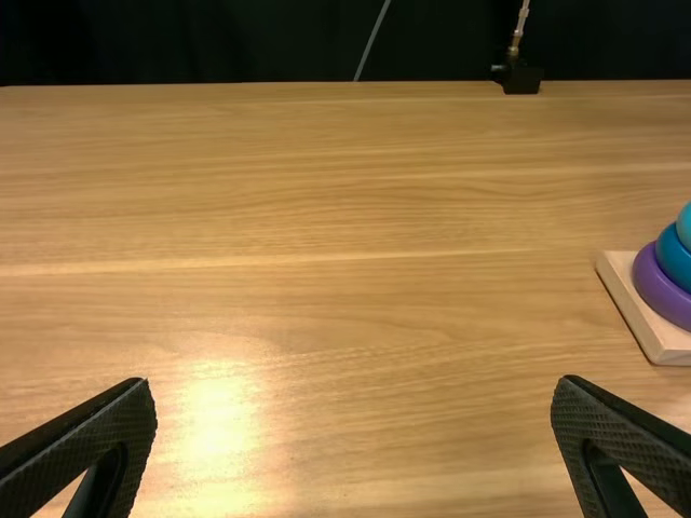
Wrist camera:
**Question:** Is the spot at [539, 400] further away from the camera than the spot at [269, 119]?
**Answer:** No

**Question:** Measure how far the spot at [549, 296] and the spot at [263, 137] are from each other.
**Answer:** 0.320 m

**Question:** Please tell me the depth of the spot at [263, 137] as seen from the camera.
**Answer:** 0.451 m

**Question:** What distance is the spot at [168, 100] from the camera at?
**Answer:** 0.518 m

**Question:** the spot at [392, 472] vs the spot at [549, 296], which is further away
**Answer:** The spot at [549, 296]

**Question:** Determine whether the spot at [347, 141] is located at a distance greater than 0.2 m from the camera.
**Answer:** Yes

